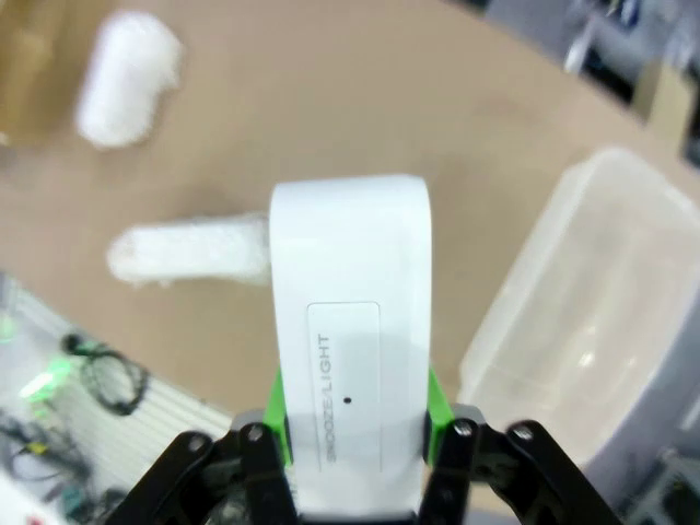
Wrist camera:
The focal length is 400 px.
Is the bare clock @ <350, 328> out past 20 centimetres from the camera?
No.

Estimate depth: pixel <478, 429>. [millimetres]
103 millimetres or so.

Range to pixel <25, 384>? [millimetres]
Maybe 576 millimetres.

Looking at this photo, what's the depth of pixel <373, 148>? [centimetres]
About 42.7 centimetres.

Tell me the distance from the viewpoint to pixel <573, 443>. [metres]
It's 0.408 metres away.

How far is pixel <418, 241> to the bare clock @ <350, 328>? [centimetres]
Roughly 3.0 centimetres.

